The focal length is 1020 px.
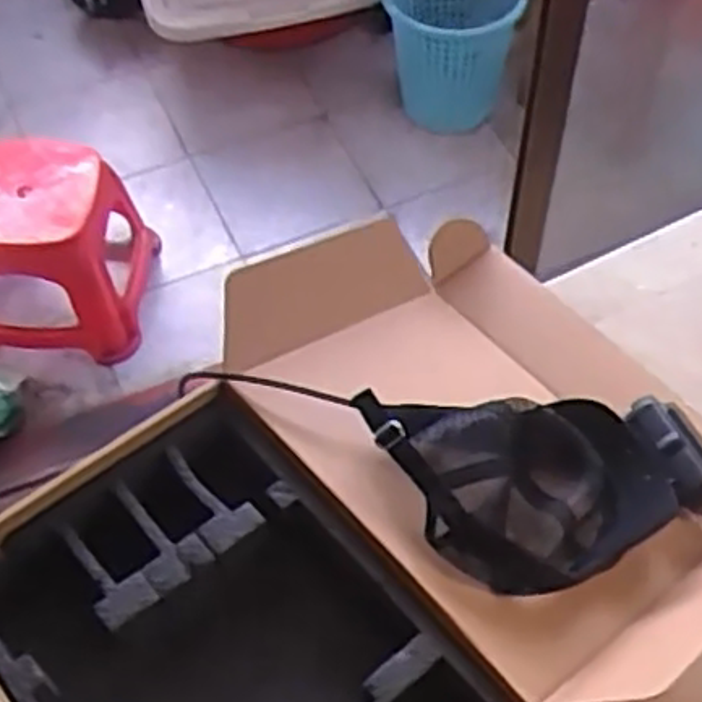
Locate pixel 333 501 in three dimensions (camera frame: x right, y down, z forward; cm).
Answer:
(-1.3, 11.4, 76.9)

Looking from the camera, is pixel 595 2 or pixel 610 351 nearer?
pixel 610 351

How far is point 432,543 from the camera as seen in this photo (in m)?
0.738

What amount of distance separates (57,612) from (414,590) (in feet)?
0.873

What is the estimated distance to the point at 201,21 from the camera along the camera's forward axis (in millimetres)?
1821

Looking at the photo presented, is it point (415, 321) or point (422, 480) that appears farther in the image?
point (415, 321)

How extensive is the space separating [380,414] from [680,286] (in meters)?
0.378

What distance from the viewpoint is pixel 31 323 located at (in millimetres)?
1641

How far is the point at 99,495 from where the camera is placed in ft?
2.509

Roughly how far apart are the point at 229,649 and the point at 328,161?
1310mm

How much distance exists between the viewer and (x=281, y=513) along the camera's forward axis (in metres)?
0.776

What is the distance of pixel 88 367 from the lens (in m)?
1.695

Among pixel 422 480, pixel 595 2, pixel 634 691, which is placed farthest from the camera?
pixel 595 2

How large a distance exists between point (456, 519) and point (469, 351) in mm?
226

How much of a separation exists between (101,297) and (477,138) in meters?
0.769

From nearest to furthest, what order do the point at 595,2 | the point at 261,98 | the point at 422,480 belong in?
the point at 422,480, the point at 595,2, the point at 261,98

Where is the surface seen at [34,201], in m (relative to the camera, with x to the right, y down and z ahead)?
(-0.467, -0.220, 1.535)

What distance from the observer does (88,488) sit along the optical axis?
30.26 inches

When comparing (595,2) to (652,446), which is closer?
(652,446)

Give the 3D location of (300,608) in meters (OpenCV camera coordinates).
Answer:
(-0.038, 0.193, 0.762)

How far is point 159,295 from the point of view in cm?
177.0

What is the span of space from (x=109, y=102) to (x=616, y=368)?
1325mm

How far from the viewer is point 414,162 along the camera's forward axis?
191.1 cm
